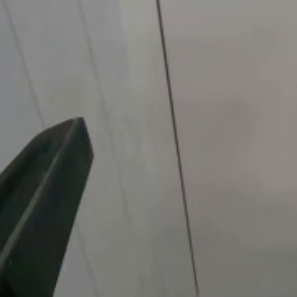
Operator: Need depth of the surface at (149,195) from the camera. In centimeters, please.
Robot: 56.2 centimeters
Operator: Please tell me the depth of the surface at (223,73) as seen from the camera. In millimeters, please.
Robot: 485 millimeters
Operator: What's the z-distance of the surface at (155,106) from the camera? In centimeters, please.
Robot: 51.3 centimeters
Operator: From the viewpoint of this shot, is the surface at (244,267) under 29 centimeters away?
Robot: no
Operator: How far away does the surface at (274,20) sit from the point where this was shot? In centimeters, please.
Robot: 44.9 centimeters
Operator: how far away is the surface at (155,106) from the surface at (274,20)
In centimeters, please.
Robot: 13.7 centimeters
